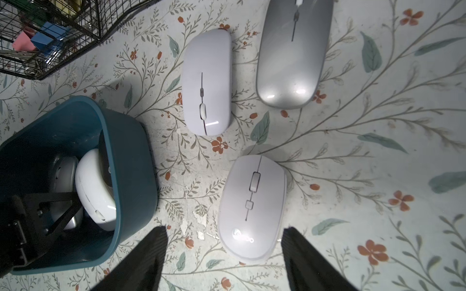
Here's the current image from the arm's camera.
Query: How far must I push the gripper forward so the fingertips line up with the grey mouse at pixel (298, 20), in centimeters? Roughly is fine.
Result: 11
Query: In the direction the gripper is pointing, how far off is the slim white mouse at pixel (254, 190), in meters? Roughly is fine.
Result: 0.05
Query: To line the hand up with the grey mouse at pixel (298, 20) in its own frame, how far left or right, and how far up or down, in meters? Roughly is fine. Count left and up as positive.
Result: -0.06, 0.11
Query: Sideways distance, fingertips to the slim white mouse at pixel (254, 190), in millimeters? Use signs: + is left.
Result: -25
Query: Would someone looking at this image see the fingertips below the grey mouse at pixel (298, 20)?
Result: yes
